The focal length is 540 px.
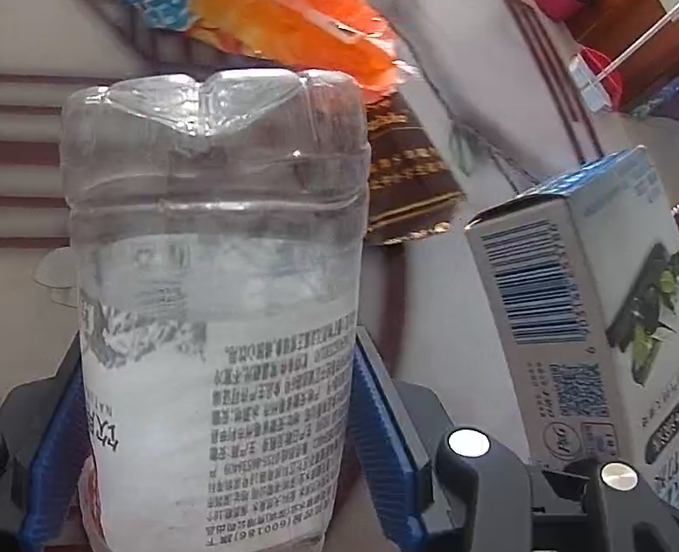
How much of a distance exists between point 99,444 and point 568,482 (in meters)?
0.080

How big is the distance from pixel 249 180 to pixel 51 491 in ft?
0.192

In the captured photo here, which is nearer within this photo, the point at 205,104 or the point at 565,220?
the point at 205,104

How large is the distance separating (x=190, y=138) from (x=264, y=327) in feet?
0.100

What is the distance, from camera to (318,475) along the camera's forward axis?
0.304 feet

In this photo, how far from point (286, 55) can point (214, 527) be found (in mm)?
184

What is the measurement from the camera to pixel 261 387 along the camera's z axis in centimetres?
8.2

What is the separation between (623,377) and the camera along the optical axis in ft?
0.390

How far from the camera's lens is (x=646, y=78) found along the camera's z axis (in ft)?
6.432

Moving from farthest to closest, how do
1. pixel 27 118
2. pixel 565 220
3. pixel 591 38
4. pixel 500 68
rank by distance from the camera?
1. pixel 591 38
2. pixel 500 68
3. pixel 27 118
4. pixel 565 220

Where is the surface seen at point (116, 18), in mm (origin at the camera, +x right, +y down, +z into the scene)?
(-101, -120, 215)

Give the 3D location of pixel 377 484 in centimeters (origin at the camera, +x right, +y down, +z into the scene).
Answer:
(0.8, 3.7, 9.2)

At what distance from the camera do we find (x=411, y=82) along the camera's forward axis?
0.966ft

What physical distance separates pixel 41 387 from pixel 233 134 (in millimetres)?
58

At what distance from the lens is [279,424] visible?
0.278 ft

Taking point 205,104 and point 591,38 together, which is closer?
point 205,104

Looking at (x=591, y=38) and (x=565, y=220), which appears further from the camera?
(x=591, y=38)

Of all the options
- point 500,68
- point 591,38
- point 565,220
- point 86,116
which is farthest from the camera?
point 591,38

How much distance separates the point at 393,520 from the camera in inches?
3.26

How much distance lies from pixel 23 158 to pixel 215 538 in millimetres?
163

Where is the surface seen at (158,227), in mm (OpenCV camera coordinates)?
(-26, -7, 74)

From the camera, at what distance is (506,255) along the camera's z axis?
0.134 m

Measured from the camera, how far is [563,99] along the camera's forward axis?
0.381 m
